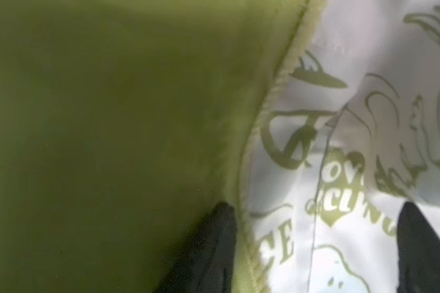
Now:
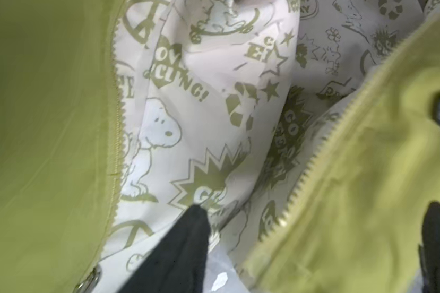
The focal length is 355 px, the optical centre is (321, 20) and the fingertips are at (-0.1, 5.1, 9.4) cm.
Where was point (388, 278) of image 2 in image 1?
out of view
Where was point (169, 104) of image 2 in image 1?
[349, 253]
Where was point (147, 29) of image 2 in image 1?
[306, 143]
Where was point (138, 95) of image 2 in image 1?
[300, 244]
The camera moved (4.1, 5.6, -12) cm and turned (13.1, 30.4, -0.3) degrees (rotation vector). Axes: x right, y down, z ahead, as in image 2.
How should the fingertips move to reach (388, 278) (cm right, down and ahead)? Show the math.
In image 1: out of view, so can't triangulate
Depth by eye ≈ 18.1 cm
Right of the camera ≈ 3.5 cm
Down from the camera ≈ 12.4 cm
Offset = (right, down, depth) - fingertips = (3.5, 12.4, 18.1) - (-0.1, 5.1, 9.4) = (3.6, 7.3, 8.7) cm
Between the fingers? no
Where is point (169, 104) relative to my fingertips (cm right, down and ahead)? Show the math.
In image 1: (349, 253)
Lens distortion: small
Corrected for the turn = (349, 253) rotated by (-13.1, -30.4, 0.3) degrees = (128, 435)
Shift in y = 435 - 104 = 331 px
Pixels from centre = 435 - 20 = 415 px
Depth = (focal length * move down - pixels from centre * move ahead) / shift = (355 * 5.6 - 415 * (-12)) / 331 = (1988 - (-4980)) / 331 = 6968 / 331 = 21.1 cm
Right of the camera ≈ -9.0 cm
Down from the camera ≈ 4.7 cm
Offset = (right, down, depth) - fingertips = (-9.0, 4.7, 21.1) - (-0.1, 5.1, 9.4) = (-8.9, -0.4, 11.7) cm
Between the fingers? no
